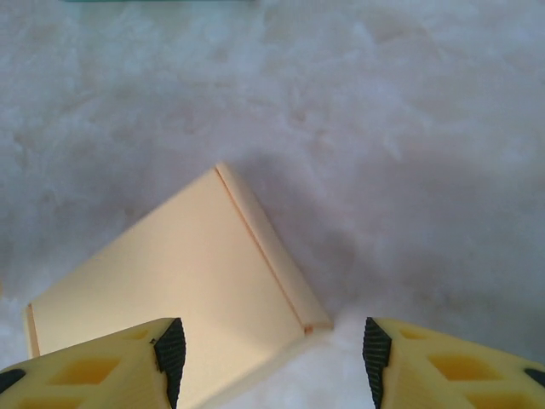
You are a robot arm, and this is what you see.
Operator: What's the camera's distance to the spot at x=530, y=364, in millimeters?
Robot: 65 millimeters.
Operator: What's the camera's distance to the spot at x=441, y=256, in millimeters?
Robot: 174 millimeters.
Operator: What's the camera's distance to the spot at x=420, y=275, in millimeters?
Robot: 174 millimeters.
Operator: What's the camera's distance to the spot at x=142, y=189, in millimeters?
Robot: 254 millimeters.
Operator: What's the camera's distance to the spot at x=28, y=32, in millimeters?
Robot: 390 millimeters.
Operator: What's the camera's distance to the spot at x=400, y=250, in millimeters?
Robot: 181 millimeters.
